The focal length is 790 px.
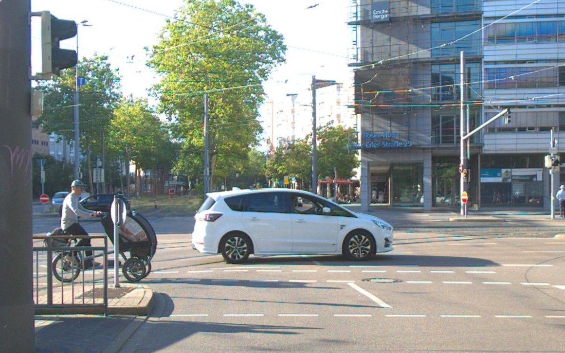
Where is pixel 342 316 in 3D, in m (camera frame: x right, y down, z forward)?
(0.77, 1.70, 10.00)

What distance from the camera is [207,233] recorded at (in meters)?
18.1

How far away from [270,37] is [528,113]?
25.2 m

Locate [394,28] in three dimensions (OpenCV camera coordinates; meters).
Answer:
(9.13, -11.49, 64.19)

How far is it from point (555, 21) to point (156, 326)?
56.8m

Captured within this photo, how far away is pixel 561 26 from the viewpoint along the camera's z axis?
59816 mm

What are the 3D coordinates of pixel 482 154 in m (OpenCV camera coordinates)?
(15.96, -1.69, 62.80)

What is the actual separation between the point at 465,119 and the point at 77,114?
2981cm

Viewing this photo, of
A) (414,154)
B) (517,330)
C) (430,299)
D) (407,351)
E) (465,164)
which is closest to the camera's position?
(407,351)

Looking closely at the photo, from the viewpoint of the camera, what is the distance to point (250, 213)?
18.0 meters

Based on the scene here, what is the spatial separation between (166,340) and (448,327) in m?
3.31

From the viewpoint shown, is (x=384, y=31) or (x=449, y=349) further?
(x=384, y=31)

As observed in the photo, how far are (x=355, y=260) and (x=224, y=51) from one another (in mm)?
48282

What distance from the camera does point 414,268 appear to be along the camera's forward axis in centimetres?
1627

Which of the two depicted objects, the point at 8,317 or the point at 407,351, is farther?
the point at 407,351

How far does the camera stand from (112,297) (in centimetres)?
1085

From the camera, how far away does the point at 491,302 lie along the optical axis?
450 inches

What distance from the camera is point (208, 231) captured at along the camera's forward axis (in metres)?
17.9

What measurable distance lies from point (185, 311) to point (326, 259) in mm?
8348

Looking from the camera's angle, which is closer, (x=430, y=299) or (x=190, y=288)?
(x=430, y=299)

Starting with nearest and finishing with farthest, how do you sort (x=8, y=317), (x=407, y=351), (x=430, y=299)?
(x=8, y=317) < (x=407, y=351) < (x=430, y=299)

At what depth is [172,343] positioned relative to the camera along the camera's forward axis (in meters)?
8.19

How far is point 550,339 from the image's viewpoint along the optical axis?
844cm
